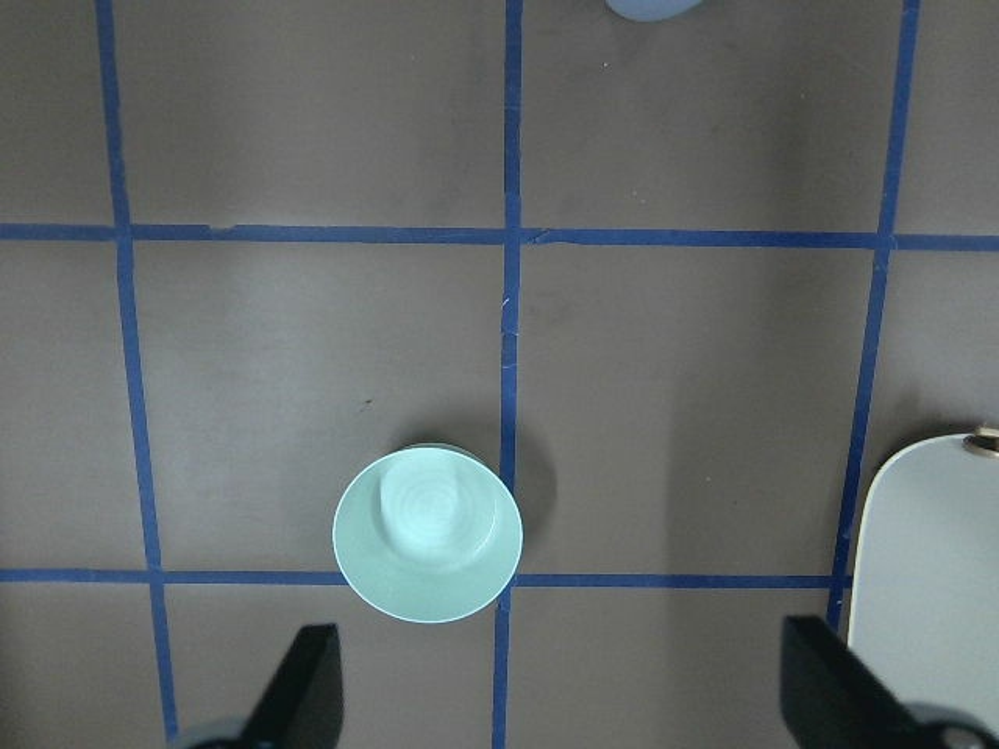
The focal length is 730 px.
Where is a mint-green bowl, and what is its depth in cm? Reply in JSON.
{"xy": [428, 531], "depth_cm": 50.0}
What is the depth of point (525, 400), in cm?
48.3
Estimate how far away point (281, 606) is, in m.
0.514
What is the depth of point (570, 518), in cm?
50.2
